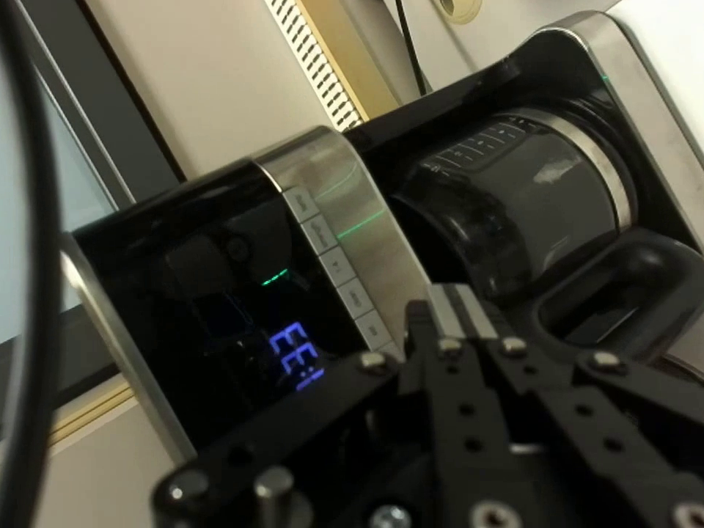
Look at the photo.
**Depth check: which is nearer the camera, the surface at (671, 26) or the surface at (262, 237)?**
surface at (262, 237)

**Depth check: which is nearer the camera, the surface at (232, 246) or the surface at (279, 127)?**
surface at (232, 246)

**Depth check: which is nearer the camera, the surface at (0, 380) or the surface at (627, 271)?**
surface at (627, 271)

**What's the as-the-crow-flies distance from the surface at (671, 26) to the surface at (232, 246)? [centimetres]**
32

